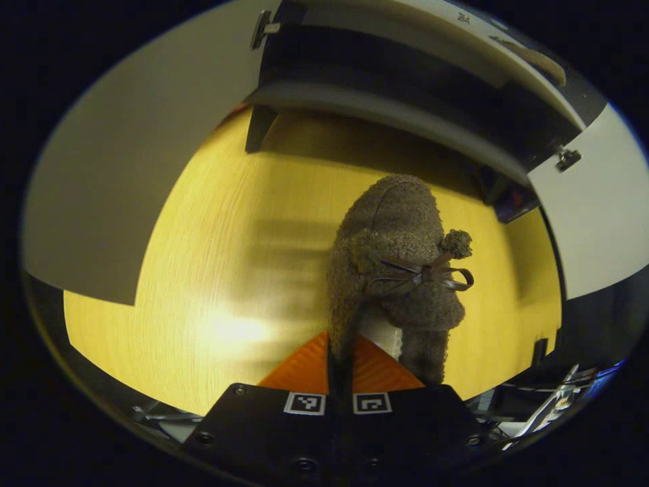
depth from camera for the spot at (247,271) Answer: roughly 18.1 cm
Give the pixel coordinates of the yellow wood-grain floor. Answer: (233,270)
